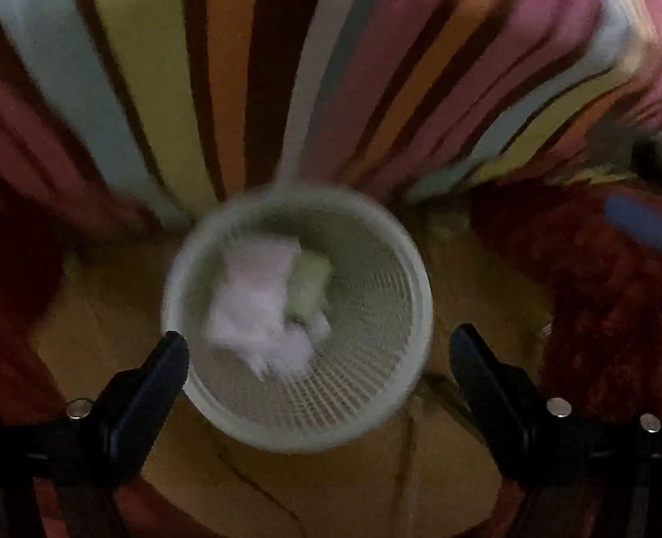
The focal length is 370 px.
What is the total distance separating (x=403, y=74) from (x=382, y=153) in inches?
4.19

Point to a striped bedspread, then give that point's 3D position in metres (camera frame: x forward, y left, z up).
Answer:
(258, 33), at (0.123, 0.029, 0.094)

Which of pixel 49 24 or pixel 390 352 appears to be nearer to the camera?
pixel 49 24

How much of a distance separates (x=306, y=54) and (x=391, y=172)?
19.5 centimetres

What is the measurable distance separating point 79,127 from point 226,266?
0.821 feet

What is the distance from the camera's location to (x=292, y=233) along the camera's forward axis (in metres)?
0.459

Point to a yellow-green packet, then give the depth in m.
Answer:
(311, 282), 0.472 m

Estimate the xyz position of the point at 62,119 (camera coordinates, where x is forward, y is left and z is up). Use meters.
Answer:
(0.136, 0.135, 0.072)

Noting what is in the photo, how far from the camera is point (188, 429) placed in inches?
19.88

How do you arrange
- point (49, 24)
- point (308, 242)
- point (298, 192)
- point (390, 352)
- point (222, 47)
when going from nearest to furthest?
point (49, 24)
point (222, 47)
point (298, 192)
point (390, 352)
point (308, 242)

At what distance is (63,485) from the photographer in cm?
4.8

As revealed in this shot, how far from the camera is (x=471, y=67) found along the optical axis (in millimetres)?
165

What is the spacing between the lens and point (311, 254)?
0.475m

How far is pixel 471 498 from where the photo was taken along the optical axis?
66.9 cm

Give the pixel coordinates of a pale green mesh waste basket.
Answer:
(377, 390)

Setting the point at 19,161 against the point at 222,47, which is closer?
the point at 222,47

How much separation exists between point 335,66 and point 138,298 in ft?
1.506

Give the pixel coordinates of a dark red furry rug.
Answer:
(615, 300)

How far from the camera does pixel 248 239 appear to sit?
0.392m

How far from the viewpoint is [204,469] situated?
0.510 metres

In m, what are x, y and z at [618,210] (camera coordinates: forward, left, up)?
(0.150, -0.156, 0.028)
